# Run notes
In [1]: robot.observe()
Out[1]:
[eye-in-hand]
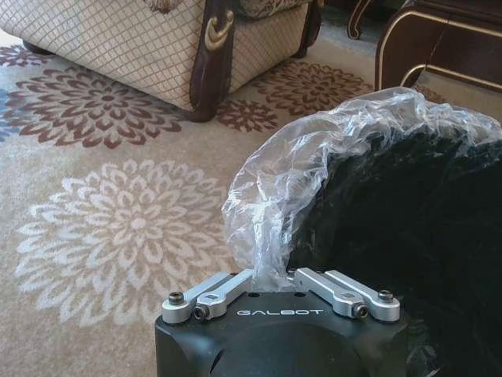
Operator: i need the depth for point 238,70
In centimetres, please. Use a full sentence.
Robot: The picture puts point 238,70 at a depth of 106.6 cm.
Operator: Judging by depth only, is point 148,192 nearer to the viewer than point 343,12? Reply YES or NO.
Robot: YES
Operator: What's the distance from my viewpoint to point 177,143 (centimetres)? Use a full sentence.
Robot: The z-distance from the camera to point 177,143 is 92.0 cm.
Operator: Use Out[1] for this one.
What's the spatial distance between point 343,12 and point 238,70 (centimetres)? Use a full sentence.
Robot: From point 343,12 to point 238,70 it is 190.8 cm.
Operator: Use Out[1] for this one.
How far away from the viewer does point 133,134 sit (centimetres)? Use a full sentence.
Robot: From the lens, point 133,134 is about 92.1 cm away.
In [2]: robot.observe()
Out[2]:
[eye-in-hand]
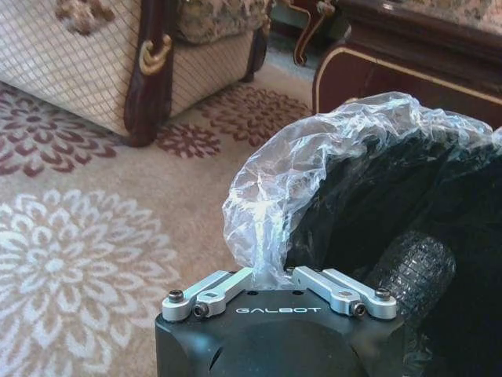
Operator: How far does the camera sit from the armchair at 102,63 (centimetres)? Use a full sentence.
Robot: By my estimate, the armchair at 102,63 is 78.0 cm from the camera.
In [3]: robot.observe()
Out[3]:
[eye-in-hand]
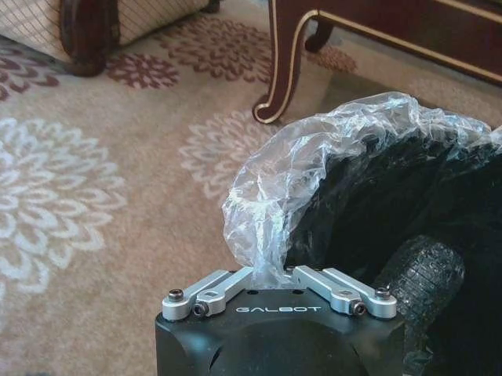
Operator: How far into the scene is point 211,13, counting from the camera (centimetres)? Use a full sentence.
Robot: In this image, the depth of point 211,13 is roughly 143.4 cm.
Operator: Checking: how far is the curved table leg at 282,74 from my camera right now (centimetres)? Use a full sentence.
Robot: The scene depth at the curved table leg at 282,74 is 79.6 cm.
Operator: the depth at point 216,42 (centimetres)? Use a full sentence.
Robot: Point 216,42 has a depth from the camera of 122.8 cm.
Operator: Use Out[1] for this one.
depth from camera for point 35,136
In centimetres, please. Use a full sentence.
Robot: Measured from the camera, point 35,136 is 85.4 cm away.
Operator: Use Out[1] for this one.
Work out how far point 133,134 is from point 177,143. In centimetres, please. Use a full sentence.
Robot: The direct distance between point 133,134 and point 177,143 works out to 13.1 cm.
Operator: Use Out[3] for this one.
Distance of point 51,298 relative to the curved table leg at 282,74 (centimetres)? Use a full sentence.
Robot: As the crow flies, the curved table leg at 282,74 to point 51,298 is 68.9 cm.
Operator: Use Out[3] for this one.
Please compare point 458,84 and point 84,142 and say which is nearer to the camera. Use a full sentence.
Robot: For point 458,84 versus point 84,142, closer to the camera is point 84,142.
